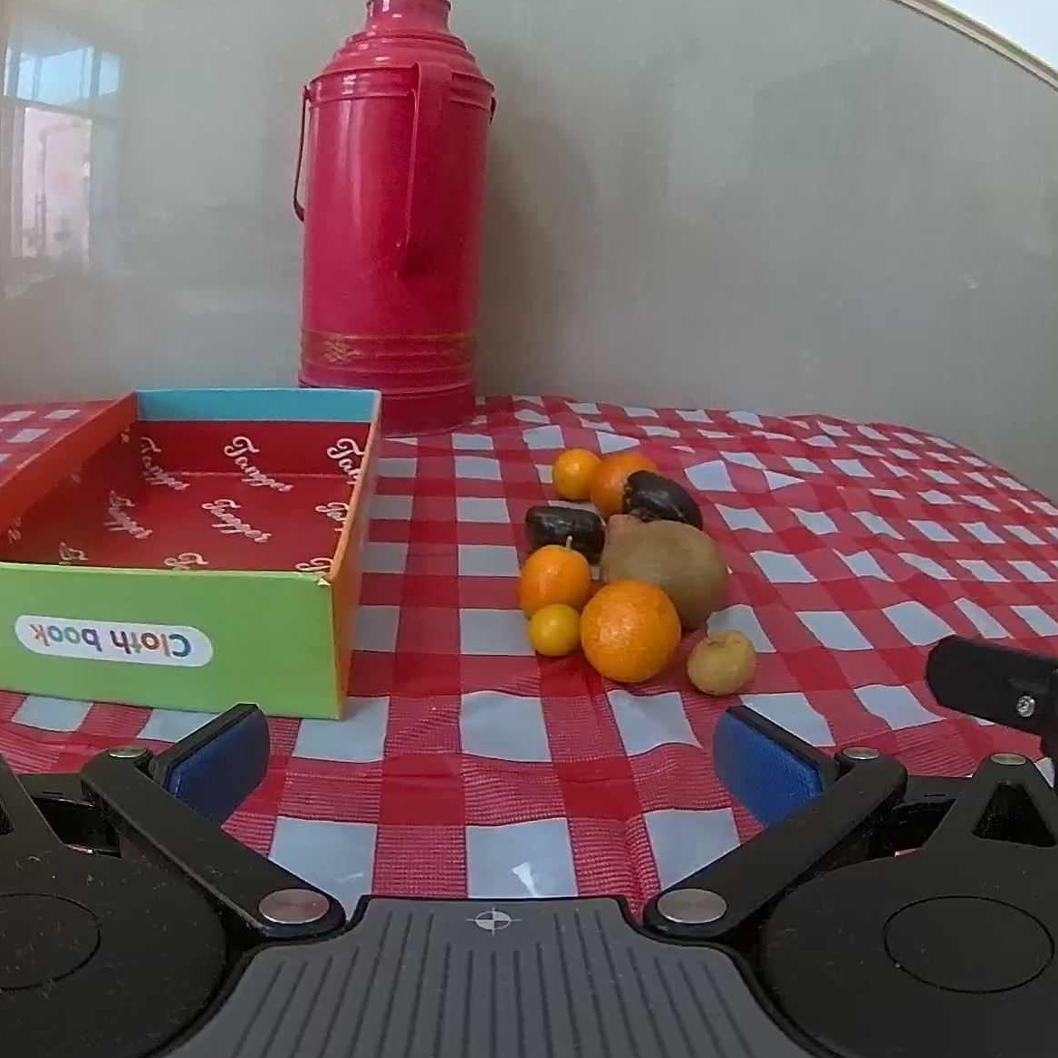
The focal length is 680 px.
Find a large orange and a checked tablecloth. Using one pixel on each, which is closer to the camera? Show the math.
Large orange: pixel (629, 630), depth ≈ 24.3 cm
Checked tablecloth: pixel (856, 556), depth ≈ 36.9 cm
Depths: 24.3 < 36.9
Answer: large orange
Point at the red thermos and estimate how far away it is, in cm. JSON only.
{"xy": [399, 221], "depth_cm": 43.7}
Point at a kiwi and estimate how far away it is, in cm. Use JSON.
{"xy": [665, 567], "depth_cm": 27.4}
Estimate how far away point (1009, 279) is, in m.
0.621
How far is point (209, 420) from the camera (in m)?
0.402
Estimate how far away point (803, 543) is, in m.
0.381
